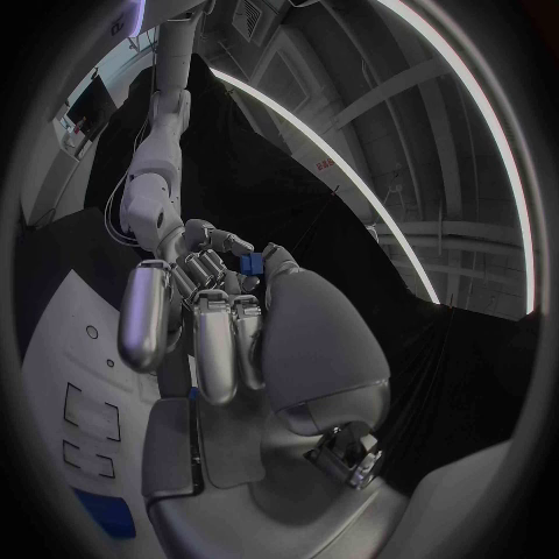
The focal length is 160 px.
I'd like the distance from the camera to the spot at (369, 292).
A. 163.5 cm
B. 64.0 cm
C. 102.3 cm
C. 102.3 cm

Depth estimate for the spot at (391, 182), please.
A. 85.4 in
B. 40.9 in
A. 85.4 in

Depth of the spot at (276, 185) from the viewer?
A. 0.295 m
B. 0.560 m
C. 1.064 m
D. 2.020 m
C. 1.064 m

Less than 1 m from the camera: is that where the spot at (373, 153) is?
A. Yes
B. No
B. No

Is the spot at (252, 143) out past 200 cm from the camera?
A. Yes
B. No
B. No

